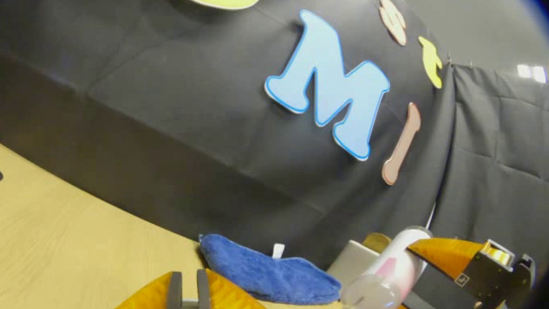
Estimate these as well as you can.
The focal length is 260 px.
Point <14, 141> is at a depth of 30.7 cm.
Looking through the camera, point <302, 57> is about 60.8 cm away.
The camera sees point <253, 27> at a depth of 54.0 cm.
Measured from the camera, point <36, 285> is 11.7 cm away.
